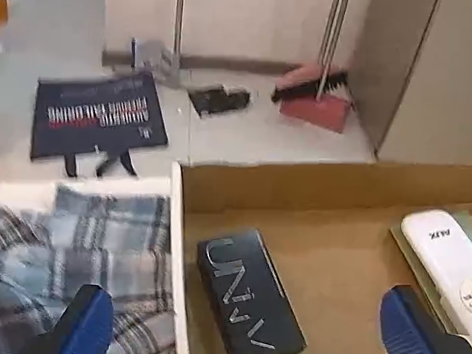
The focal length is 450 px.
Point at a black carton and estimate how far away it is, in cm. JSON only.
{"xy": [249, 294], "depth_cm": 20.7}
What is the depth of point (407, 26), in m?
1.217
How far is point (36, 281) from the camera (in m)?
0.204
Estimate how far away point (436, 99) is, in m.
1.261
